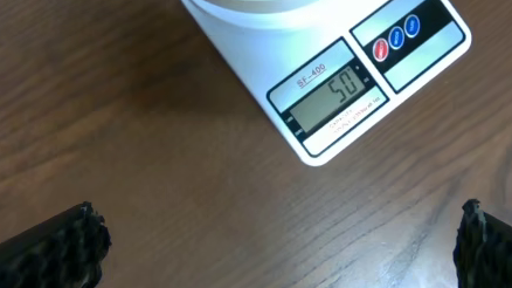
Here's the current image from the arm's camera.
How far does the hand have to reach forward to get level with the display?
A: 9.4 cm
B: 29.0 cm
C: 16.5 cm
C
What direction, left or right, puts the gripper in line with the display?
A: left
B: right
B
Estimate how much forward motion is left before the fingertips come level with the scale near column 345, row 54.
A: 11.8 cm
B: 17.7 cm
C: 26.5 cm
D: 7.8 cm
B
Determine if the scale is positioned left of the end effector.
A: No
B: Yes
A
